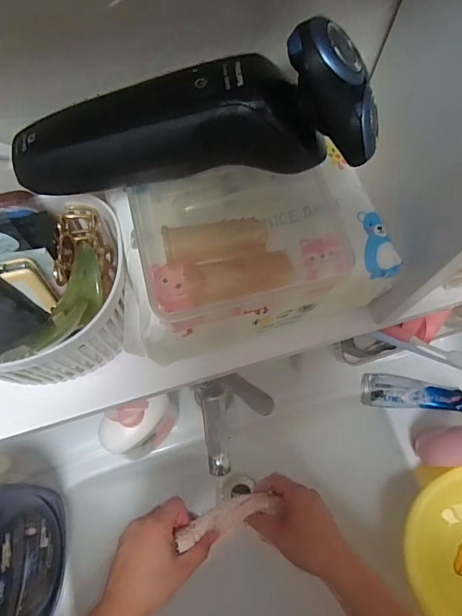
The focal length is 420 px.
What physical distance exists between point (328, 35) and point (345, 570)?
49.3 cm

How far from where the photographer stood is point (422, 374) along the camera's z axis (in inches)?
26.55

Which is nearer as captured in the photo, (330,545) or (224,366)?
(224,366)

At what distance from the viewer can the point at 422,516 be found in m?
0.547

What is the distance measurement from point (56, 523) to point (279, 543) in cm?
27.7

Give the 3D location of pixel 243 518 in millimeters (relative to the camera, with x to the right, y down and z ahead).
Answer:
(16, 260, 521)

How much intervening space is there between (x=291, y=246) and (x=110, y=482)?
0.610 meters

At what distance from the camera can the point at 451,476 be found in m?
0.545

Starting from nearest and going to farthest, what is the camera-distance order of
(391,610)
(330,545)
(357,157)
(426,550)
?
(357,157)
(391,610)
(330,545)
(426,550)

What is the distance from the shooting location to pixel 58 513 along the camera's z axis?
0.541 meters

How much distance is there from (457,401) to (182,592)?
45.6 cm

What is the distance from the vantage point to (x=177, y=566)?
45.2 centimetres

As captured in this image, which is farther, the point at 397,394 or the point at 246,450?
the point at 246,450

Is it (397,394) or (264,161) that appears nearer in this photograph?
(264,161)

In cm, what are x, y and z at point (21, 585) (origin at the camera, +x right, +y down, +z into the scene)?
(-21.5, 28.5, 43.2)

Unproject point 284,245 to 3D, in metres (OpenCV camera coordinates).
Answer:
(0.028, -0.033, 0.222)

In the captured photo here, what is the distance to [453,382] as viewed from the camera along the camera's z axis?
2.119 ft

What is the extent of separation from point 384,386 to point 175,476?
1.211 ft

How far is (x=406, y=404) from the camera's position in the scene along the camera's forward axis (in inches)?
24.56

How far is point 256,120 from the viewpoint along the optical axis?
0.165 meters

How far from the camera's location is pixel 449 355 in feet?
1.496

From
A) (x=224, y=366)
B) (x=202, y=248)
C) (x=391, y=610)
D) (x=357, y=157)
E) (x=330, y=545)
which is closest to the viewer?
(x=357, y=157)

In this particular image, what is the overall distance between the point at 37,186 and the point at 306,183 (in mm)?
138
